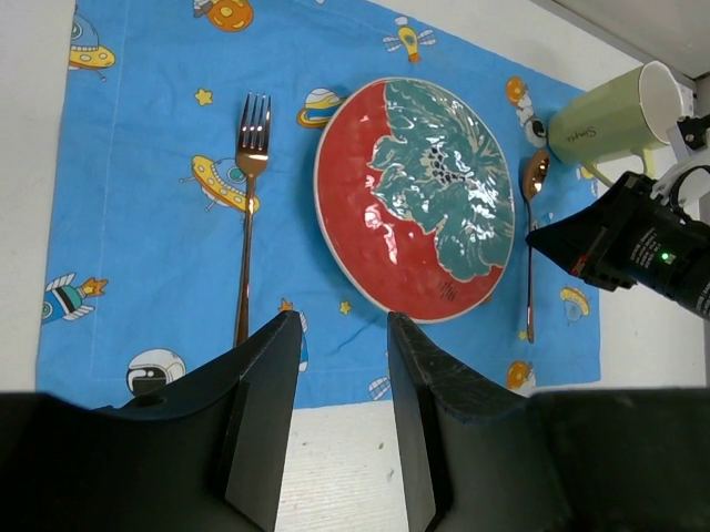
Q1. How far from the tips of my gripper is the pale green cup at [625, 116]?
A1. It's 16.1in.

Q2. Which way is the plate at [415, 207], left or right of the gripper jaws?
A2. Right, no doubt.

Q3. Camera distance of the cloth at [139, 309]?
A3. Approximately 11.3in.

